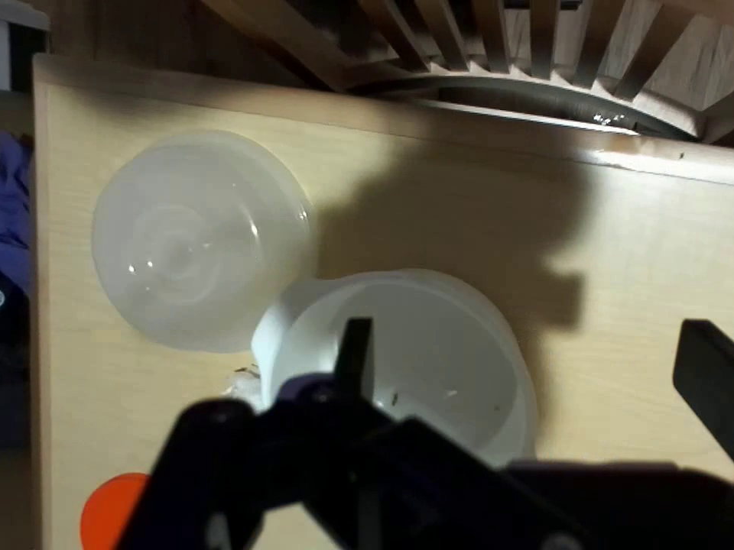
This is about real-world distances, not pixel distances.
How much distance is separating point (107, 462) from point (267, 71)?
983 mm

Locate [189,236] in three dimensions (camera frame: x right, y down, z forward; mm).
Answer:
(-143, -31, 472)

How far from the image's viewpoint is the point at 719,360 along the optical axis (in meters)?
0.128

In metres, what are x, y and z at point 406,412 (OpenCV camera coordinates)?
(0.036, 0.123, 0.500)

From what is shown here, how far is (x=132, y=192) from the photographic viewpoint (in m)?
0.480

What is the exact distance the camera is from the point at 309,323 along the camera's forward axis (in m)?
0.479

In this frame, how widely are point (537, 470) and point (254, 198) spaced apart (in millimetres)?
403

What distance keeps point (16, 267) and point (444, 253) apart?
1.990ft

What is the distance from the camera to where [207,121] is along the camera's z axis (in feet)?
1.638

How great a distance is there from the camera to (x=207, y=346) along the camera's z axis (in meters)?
0.490

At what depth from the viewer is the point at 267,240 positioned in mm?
468

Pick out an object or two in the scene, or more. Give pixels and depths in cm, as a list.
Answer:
- paper (243,386): 53.9 cm

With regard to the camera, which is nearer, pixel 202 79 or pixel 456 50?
pixel 202 79

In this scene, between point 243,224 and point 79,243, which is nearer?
point 243,224

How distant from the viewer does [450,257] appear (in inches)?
18.21

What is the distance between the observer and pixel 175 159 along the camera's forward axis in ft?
1.563

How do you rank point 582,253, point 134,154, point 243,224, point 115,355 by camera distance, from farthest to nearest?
1. point 115,355
2. point 134,154
3. point 243,224
4. point 582,253

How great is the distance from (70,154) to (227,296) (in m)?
0.213
